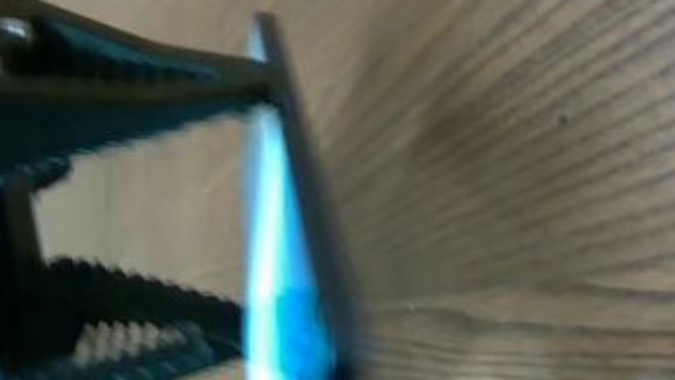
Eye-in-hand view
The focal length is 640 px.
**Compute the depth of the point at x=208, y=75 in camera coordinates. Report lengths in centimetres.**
Maybe 15.1 centimetres.

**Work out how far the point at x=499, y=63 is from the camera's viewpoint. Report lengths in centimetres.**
Roughly 24.5 centimetres from the viewpoint.

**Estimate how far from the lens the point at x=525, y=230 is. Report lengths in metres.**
Estimated at 0.226 metres.

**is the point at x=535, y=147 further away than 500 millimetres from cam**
no

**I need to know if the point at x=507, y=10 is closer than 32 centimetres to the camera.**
yes

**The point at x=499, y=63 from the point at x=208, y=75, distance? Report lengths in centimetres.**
Roughly 13.3 centimetres.

